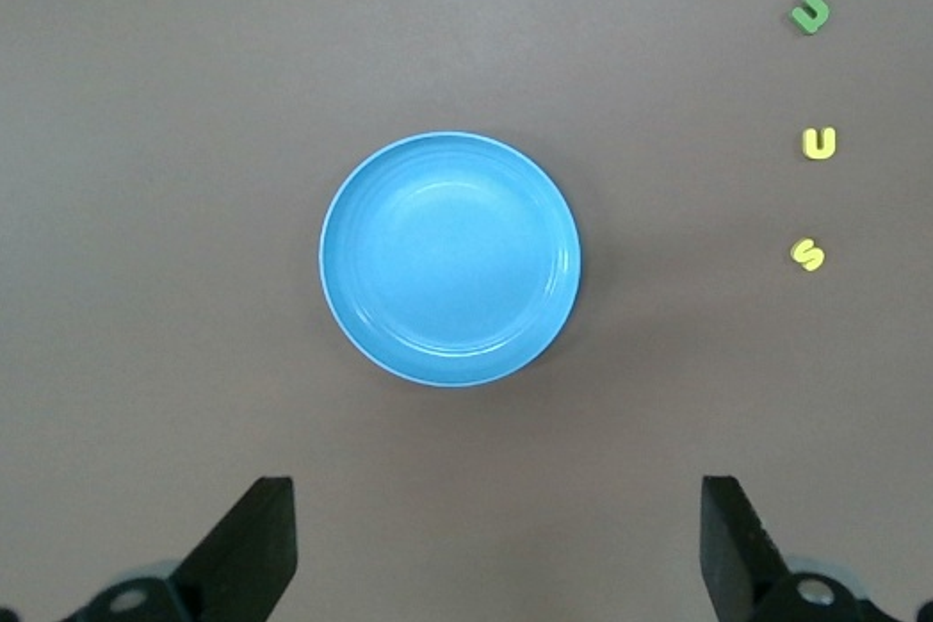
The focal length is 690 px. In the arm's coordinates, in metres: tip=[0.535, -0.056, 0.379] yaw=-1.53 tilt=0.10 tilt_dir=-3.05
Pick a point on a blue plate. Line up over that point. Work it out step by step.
Blue plate: at (449, 239)
Where the gripper would land: (527, 220)
Error right in the image: about -0.062 m
Error up in the image: about -0.013 m
Image right, in the arm's axes = (cos(yaw), sin(yaw)) = (cos(-1.53), sin(-1.53)) = (0.041, -0.999)
Image up, in the arm's axes = (-sin(yaw), cos(yaw)) = (0.999, 0.041)
Move = error right * image right + error up * image up = -0.062 * (0.041, -0.999) + (-0.013) * (0.999, 0.041) = (-0.016, 0.061) m
Target = tip + move = (0.535, -0.056) + (-0.016, 0.061) = (0.519, 0.005) m
Distance to move = sqrt((-0.016)^2 + 0.061^2) = 0.063 m
Lined up to begin with (within 0.02 m)? 0.063 >= 0.02, so no
